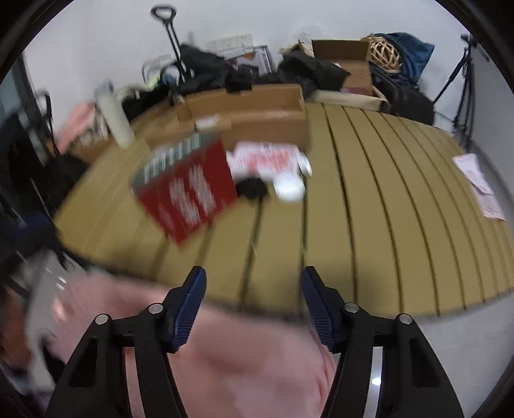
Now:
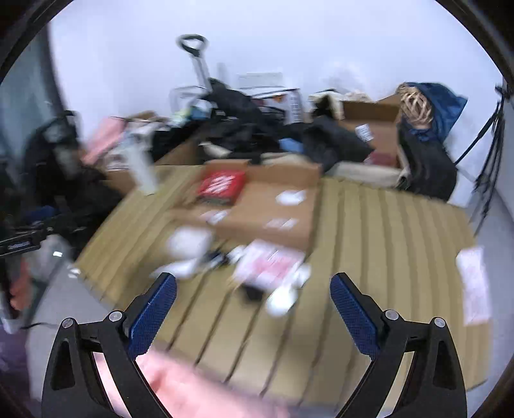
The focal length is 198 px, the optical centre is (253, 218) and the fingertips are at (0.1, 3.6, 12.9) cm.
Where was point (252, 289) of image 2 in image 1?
[250, 185]
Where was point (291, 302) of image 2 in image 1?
[302, 187]
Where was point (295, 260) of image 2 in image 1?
[294, 151]
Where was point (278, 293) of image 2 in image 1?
[285, 177]
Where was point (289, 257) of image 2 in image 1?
[287, 149]
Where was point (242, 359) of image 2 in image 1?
[254, 269]
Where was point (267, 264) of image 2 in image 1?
[265, 155]
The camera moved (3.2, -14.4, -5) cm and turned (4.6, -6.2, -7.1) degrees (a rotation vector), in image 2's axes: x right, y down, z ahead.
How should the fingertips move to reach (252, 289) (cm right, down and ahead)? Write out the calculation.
Match in image 1: (250, 185)
Lens distortion: small
Corrected for the turn = (250, 185) rotated by (-4.6, 6.2, 7.1) degrees = (274, 202)
Shift in y = 202 - 289 = -87 px
Pixels from centre = 202 - 218 = -16 px
Depth = (focal length × move down - pixels from centre × move ahead) / shift = (198 × (-14.4) - (-16) × (-5)) / (-87) = (-2851.2 - 80) / (-87) = -2931.2 / (-87) = 33.7 cm
Right of the camera ≈ -0.3 cm
Down from the camera ≈ 12.7 cm
From the fingertips = (right, down, depth) - fingertips = (-0.3, 12.7, 33.7) - (0.1, 3.6, 12.9) = (-0.4, 9.1, 20.8) cm
If I closed now, would that point be between the fingertips? no
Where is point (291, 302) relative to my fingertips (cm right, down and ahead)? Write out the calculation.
Match in image 1: (302, 187)
Lens distortion: too large to triangulate
Depth by eye ≈ 29.6 cm
Right of the camera ≈ 6.2 cm
Down from the camera ≈ 13.6 cm
From the fingertips = (right, down, depth) - fingertips = (6.2, 13.6, 29.6) - (0.1, 3.6, 12.9) = (6.1, 10.0, 16.7) cm
If I closed now, would that point be between the fingertips? no
